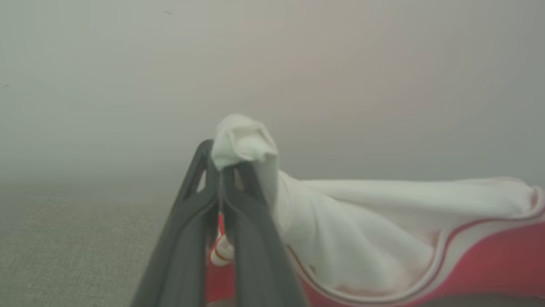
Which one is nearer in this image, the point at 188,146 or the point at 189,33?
the point at 189,33

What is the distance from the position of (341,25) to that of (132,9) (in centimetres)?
26.4

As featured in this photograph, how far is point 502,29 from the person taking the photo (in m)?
0.424

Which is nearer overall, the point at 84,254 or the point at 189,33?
the point at 84,254

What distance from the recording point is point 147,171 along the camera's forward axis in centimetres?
50.1

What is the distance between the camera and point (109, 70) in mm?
408

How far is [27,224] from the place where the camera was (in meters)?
0.272

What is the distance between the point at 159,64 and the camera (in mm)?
409

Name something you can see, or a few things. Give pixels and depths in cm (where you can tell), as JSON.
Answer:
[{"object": "garment", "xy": [406, 241]}, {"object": "pale wall", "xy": [211, 31], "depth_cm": 39.2}]

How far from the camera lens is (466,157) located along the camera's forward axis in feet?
1.752

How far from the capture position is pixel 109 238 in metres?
0.279

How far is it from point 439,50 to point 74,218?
0.473 meters

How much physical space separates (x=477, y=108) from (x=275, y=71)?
29.8 centimetres

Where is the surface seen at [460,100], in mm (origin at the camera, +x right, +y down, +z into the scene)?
(264, -75, 476)

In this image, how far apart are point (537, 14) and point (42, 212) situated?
61.6cm

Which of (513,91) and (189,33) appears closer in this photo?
(189,33)

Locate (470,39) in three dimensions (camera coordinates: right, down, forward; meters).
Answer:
(0.255, -0.148, 0.428)

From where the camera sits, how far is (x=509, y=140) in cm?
52.3
